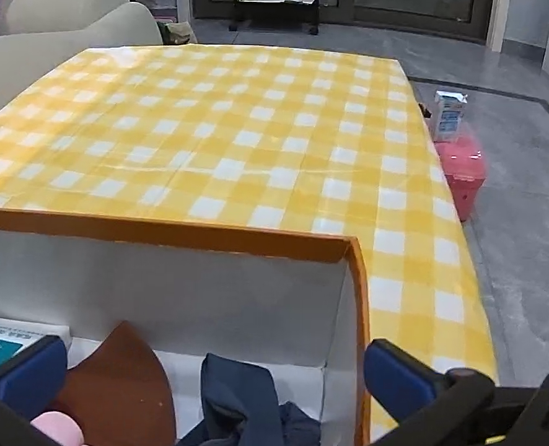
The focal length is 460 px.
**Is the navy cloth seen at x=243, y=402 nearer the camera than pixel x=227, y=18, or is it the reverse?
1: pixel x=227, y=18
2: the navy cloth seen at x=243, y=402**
2

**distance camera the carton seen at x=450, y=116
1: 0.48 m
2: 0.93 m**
2

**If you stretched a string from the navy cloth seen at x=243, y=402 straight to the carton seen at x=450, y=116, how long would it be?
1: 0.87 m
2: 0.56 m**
1

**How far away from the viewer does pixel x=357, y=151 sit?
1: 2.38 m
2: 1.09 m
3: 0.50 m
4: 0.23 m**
3

